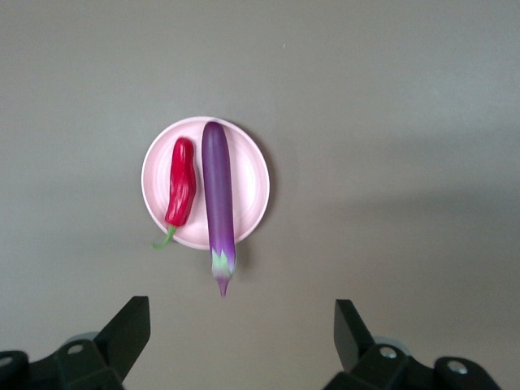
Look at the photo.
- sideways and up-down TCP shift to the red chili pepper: 4.1 inches left, then 2.4 inches up
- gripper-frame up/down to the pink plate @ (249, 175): 2.7 inches up
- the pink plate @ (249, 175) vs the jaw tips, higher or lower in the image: higher
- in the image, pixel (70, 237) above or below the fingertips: above
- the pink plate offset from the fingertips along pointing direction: 12.6 inches
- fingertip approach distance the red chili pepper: 11.7 inches
